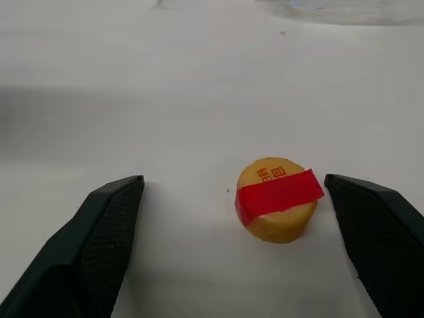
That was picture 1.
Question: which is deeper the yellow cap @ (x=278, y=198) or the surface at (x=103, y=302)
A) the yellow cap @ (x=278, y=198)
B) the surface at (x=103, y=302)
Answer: A

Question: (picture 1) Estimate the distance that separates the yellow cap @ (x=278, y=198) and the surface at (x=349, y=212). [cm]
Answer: 2.2 centimeters.

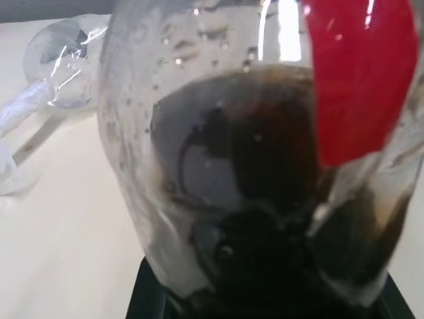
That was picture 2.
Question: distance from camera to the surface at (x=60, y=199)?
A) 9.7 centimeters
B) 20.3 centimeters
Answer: B

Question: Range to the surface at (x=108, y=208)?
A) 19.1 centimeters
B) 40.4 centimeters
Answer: A

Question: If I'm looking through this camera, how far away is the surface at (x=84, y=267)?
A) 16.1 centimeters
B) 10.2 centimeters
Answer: A

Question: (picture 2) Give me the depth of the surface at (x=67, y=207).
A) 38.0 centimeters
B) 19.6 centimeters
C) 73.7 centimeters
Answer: B

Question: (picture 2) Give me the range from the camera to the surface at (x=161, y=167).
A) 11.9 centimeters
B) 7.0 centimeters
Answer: A

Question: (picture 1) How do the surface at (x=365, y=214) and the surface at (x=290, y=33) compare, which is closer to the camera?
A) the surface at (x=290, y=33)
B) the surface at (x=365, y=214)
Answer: B

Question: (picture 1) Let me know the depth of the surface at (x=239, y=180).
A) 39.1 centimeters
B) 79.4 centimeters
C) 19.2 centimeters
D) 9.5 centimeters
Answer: D

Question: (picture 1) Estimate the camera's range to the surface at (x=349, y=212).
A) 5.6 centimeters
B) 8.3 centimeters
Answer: B

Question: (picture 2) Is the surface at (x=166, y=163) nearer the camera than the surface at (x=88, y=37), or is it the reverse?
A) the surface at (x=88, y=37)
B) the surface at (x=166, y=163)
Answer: B

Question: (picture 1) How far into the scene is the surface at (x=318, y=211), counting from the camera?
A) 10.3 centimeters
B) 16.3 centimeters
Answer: A

